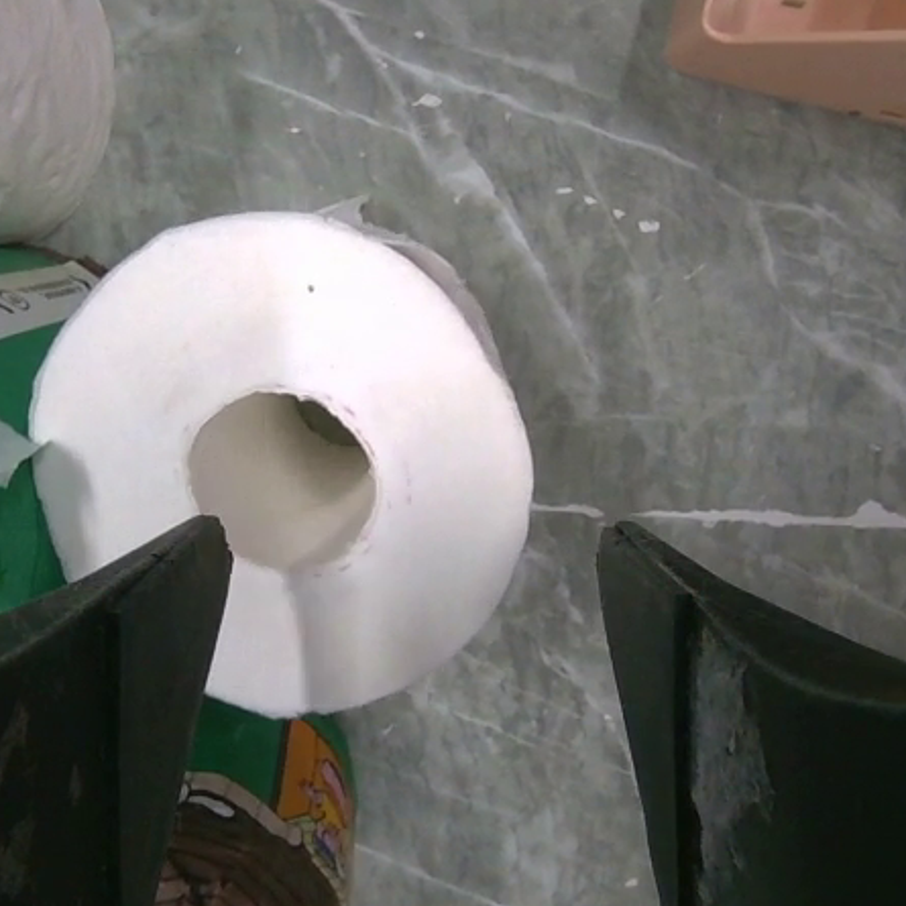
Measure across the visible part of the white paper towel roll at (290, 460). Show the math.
Physical span ≈ 10.5 cm
Opposite edges: (90, 298), (485, 619)
Apparent span = √((485 − 90)² + (619 − 298)²) = 509 px
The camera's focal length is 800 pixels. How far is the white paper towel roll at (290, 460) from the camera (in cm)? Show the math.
Depth = focal length × physical span ÷ apparent span = 800 × 10.5 ÷ 509 = 16.5 cm
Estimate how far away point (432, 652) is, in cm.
17.7
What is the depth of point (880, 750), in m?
0.05
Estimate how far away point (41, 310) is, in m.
0.20
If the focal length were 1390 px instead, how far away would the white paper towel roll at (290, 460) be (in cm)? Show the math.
Depth = focal length × physical span ÷ apparent span = 1390 × 10.5 ÷ 509 = 28.7 cm
